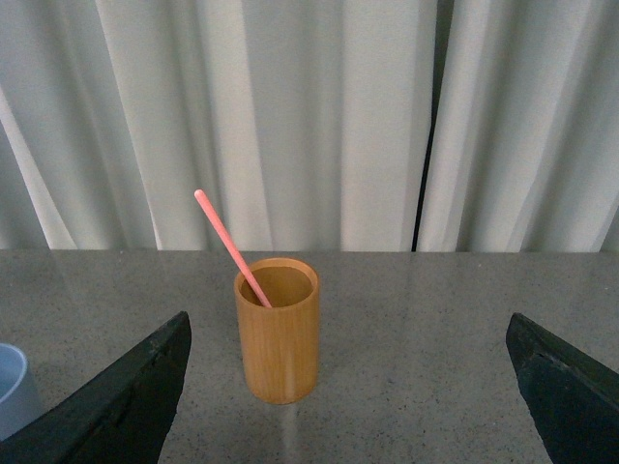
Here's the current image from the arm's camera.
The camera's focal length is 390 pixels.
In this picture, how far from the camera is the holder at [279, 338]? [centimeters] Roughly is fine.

It's 34 cm away.

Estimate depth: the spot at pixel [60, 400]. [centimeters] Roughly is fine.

The camera is 40 cm from the spot at pixel [60, 400].

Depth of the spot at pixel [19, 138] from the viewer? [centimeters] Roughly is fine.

Around 55 cm.

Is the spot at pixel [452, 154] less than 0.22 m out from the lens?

No

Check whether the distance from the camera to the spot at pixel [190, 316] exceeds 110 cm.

No

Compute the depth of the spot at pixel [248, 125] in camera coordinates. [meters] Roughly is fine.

That's 0.54 m.

